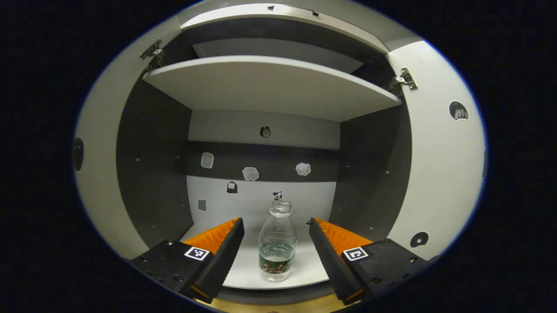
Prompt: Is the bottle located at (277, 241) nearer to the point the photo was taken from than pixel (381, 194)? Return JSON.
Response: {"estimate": true}

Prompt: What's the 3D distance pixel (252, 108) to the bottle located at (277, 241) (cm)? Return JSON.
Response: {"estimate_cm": 33.7}

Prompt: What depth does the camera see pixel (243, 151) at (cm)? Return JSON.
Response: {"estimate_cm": 36.1}

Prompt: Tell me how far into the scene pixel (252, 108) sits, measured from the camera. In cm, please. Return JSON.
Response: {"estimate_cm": 33.6}

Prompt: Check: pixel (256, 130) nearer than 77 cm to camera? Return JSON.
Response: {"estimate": true}

